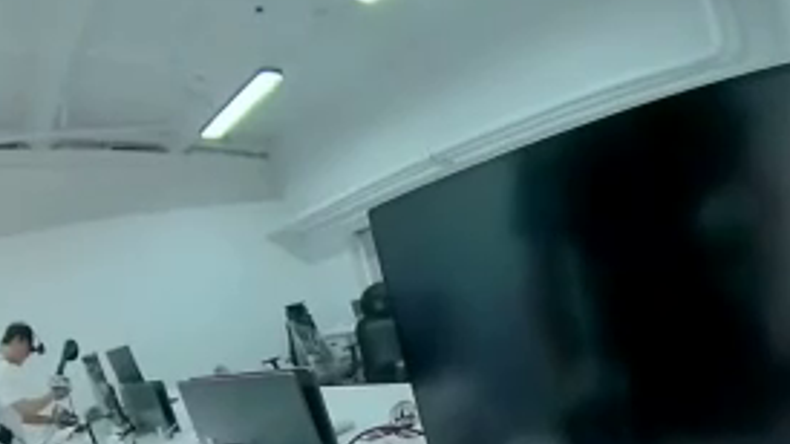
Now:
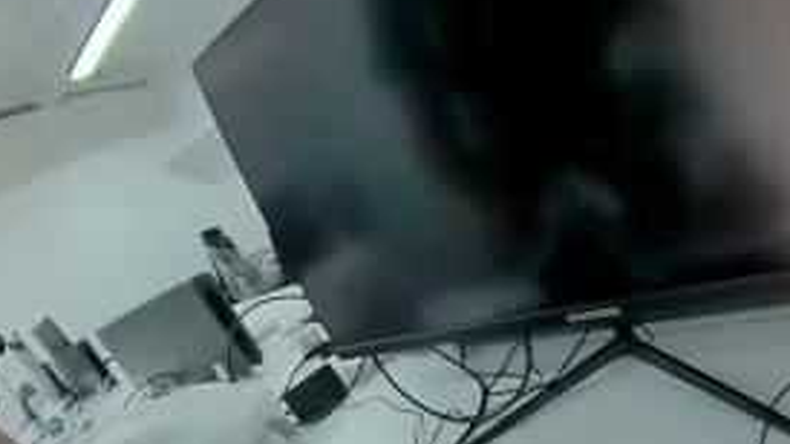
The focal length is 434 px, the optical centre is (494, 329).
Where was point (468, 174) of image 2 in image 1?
[612, 383]
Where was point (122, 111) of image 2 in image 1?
[239, 175]
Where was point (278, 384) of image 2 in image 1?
out of view
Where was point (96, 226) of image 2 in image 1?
[191, 272]
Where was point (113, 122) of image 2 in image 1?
[231, 184]
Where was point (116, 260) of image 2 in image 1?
[201, 309]
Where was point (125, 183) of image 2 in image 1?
[228, 241]
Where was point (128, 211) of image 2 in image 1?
[224, 267]
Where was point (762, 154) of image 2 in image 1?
out of view
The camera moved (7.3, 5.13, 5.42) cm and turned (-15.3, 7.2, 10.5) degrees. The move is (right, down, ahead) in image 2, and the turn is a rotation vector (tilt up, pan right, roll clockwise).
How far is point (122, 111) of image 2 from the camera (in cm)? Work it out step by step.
In image 1: (239, 175)
Lens distortion: too large to triangulate
Estimated depth ≈ 323.4 cm
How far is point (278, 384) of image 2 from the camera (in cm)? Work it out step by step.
In image 1: out of view, so can't triangulate
Estimated depth ≈ 76.0 cm
